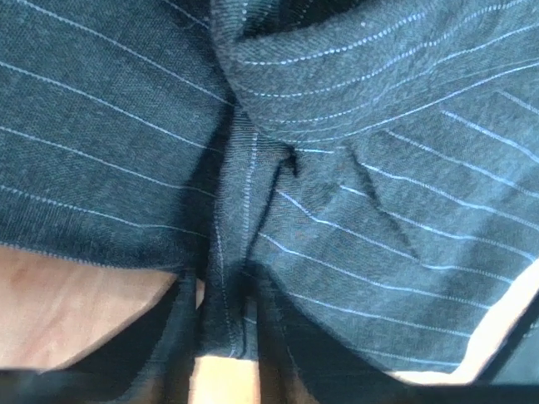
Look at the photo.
Question: Tell me the distance from the viewpoint to the cloth @ (227, 307). (Unit: metres) A rough figure will do. Answer in JSON.
Answer: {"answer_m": 0.15}

